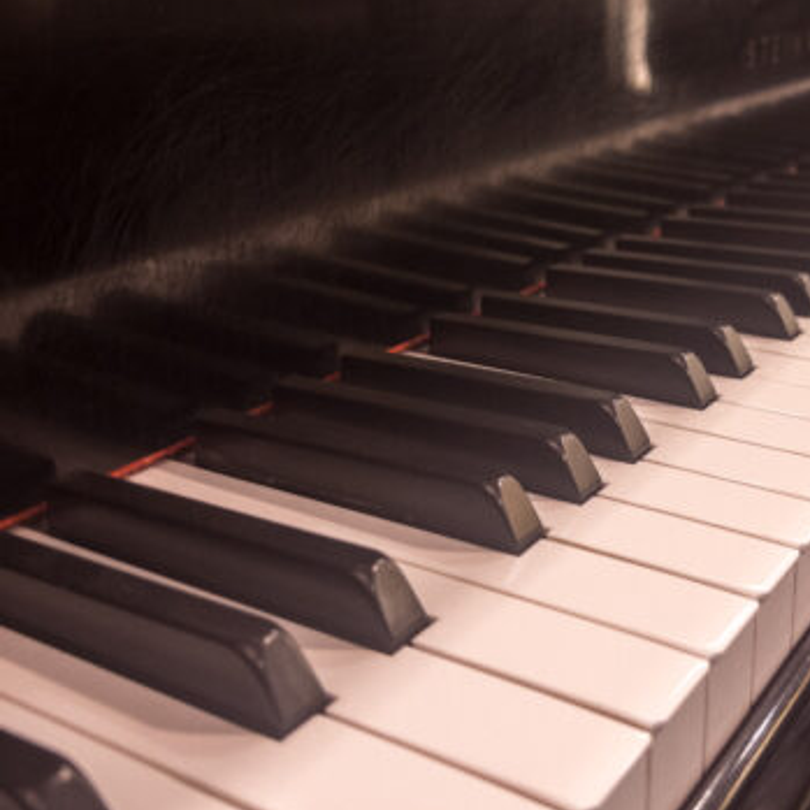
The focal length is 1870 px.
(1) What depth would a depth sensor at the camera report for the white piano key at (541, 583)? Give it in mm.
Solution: 395 mm
